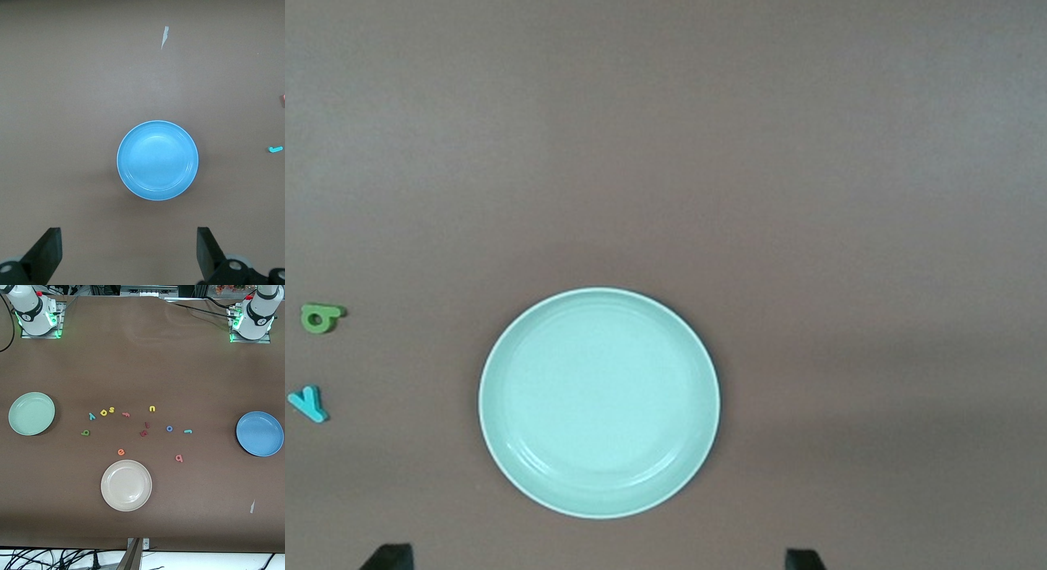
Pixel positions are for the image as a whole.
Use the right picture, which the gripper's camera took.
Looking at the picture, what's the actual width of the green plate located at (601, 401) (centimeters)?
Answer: 19.9 centimeters
